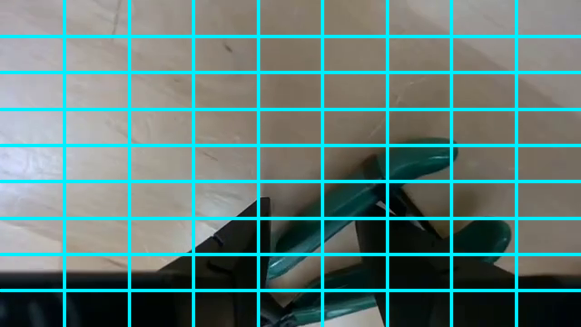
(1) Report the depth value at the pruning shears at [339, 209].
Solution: 98 mm
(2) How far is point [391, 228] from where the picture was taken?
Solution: 80 mm
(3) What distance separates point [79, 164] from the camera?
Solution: 107 mm
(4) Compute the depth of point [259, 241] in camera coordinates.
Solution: 81 mm
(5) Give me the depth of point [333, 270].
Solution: 127 mm
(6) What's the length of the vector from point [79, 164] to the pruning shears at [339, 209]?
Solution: 95 mm
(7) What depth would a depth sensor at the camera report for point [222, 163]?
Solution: 103 mm
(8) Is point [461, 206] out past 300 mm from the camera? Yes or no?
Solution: no
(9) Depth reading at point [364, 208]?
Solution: 96 mm
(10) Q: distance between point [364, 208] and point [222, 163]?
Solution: 50 mm
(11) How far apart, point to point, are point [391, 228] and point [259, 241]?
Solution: 37 mm
